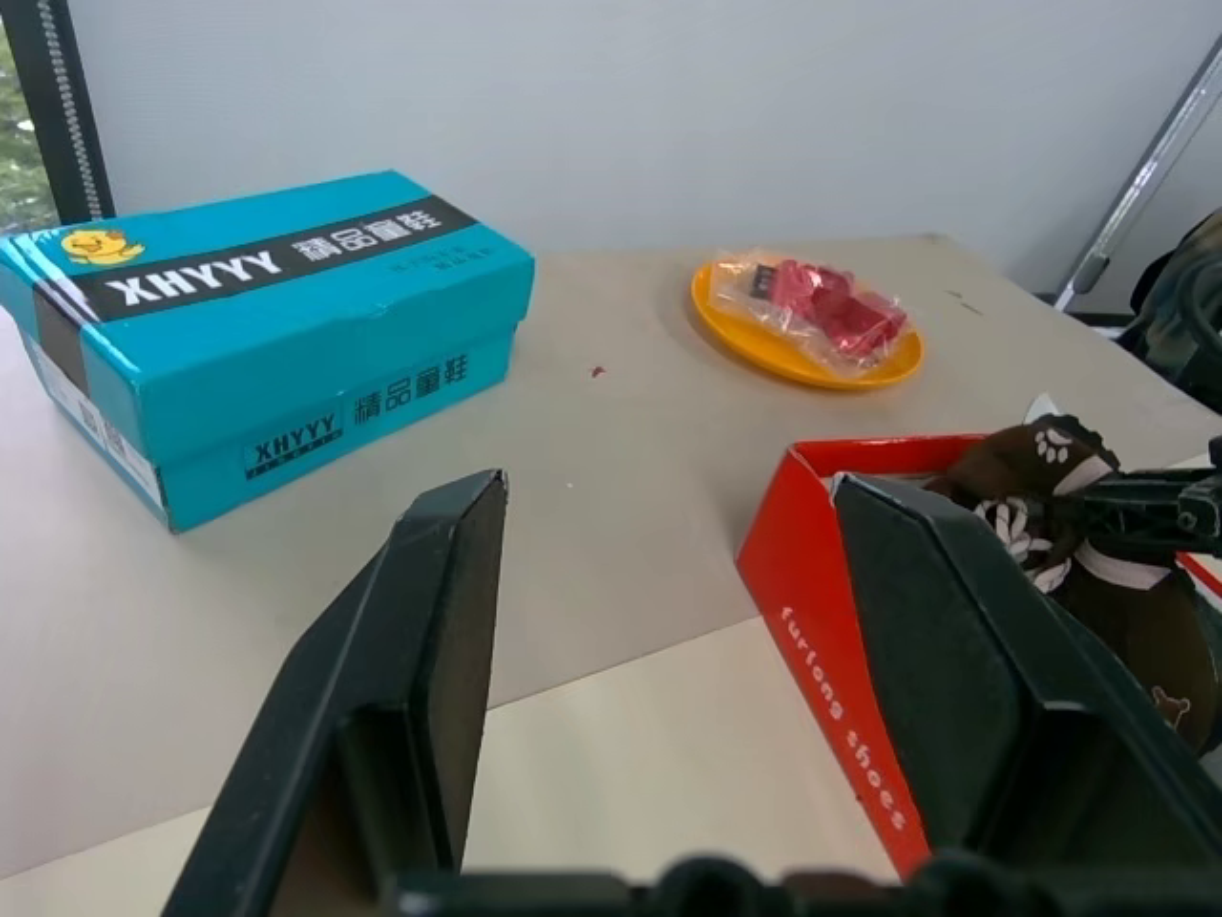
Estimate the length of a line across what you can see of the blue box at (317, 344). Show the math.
True size ≈ 25.4 cm
Edge pixels: (47, 391), (525, 308)
Size in the image = √((525 - 47)² + (391 - 308)²) = 485 px
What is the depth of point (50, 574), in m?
0.322
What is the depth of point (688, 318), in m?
0.617
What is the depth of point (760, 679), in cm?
35.7
